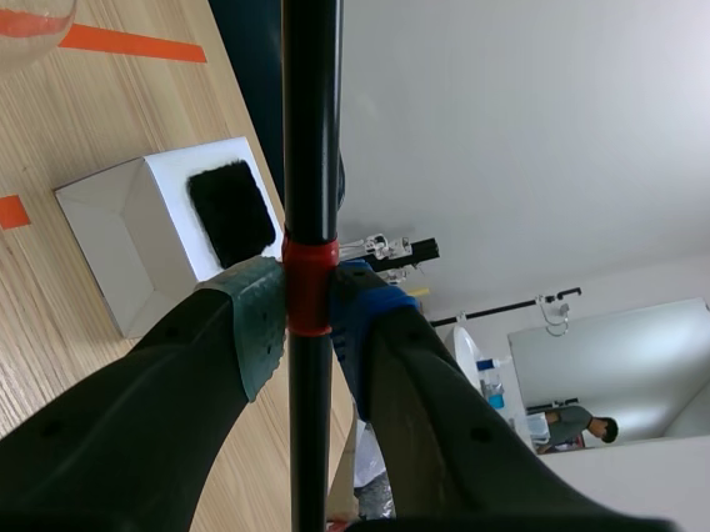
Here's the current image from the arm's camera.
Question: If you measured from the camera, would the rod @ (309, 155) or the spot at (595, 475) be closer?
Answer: the rod @ (309, 155)

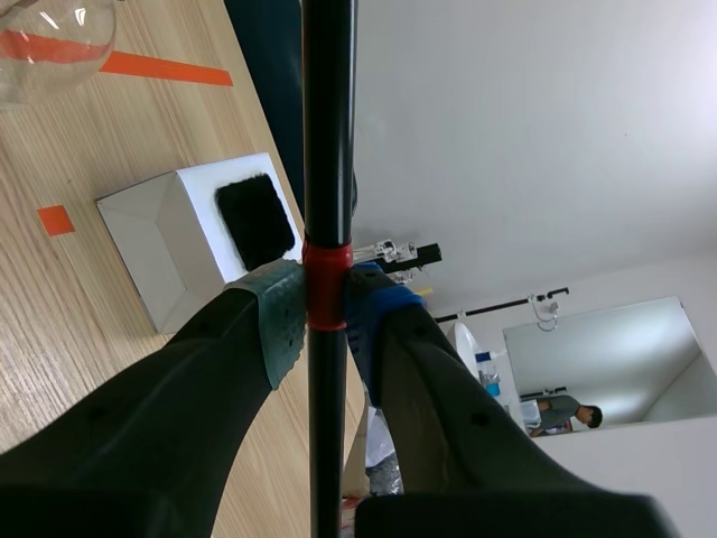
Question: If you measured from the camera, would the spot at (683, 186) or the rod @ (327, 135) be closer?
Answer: the rod @ (327, 135)

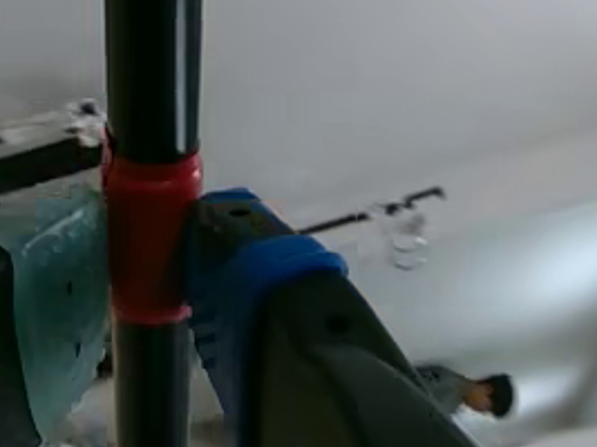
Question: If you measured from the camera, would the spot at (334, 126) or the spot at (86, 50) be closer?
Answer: the spot at (86, 50)

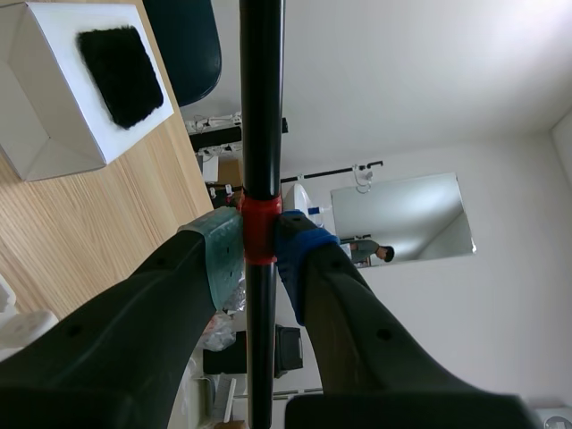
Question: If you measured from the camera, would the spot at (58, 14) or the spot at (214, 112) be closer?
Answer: the spot at (58, 14)

